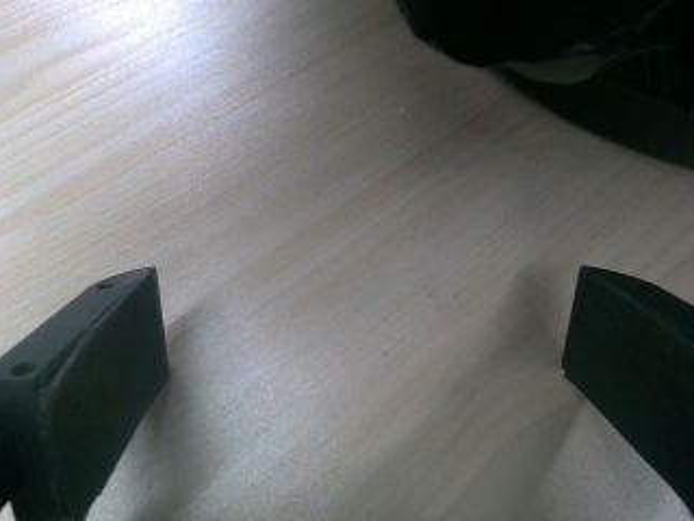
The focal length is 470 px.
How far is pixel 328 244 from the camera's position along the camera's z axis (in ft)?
0.39

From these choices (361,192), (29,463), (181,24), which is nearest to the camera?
(29,463)

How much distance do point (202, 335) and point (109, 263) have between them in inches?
1.21

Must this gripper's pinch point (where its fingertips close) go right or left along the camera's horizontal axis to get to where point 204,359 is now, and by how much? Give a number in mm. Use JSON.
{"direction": "left", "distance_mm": 34}

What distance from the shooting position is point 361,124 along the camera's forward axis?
137mm

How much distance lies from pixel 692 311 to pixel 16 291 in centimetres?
13.4

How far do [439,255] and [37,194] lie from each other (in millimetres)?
105

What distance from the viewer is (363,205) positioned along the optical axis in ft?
0.41

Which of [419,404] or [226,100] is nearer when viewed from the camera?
[419,404]

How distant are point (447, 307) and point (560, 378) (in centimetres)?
2.8

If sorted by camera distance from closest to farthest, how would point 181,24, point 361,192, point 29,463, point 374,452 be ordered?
point 29,463 < point 374,452 < point 361,192 < point 181,24

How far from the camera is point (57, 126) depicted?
0.425 ft

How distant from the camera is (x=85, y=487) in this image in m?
0.06

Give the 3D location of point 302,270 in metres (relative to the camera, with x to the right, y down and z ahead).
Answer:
(-0.011, 0.002, 0.114)

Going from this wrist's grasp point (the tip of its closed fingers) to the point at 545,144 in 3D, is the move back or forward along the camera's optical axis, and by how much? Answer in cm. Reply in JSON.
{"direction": "forward", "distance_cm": 2.4}

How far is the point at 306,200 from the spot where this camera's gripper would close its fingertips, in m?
0.03

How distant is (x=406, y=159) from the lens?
0.13 m

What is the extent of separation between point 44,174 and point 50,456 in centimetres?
9.4

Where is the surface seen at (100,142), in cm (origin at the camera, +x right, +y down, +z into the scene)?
(-6.9, -3.3, 12.8)

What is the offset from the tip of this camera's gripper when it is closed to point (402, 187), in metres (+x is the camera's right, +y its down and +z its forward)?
(0.012, -0.027, 0.013)

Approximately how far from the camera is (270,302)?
4.30 inches

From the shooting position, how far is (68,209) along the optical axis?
0.12 m

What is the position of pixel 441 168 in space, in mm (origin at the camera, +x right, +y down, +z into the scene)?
(26, -25, 131)

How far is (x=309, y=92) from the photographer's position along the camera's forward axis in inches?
5.58

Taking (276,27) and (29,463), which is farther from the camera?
(276,27)

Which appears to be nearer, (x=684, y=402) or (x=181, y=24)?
(x=684, y=402)
